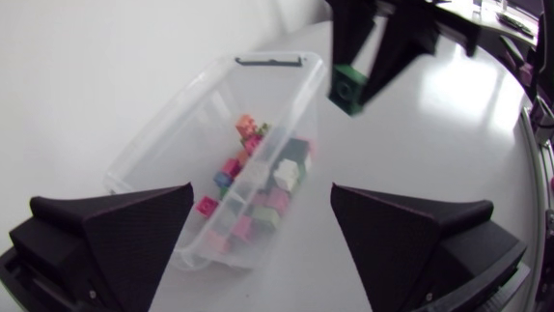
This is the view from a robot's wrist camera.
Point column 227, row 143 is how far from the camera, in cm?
38.8
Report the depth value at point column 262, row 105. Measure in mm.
379
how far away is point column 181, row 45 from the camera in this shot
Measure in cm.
50.9
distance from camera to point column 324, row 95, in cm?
48.2
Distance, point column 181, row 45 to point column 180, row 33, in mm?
37
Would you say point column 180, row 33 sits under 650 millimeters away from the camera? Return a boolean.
true
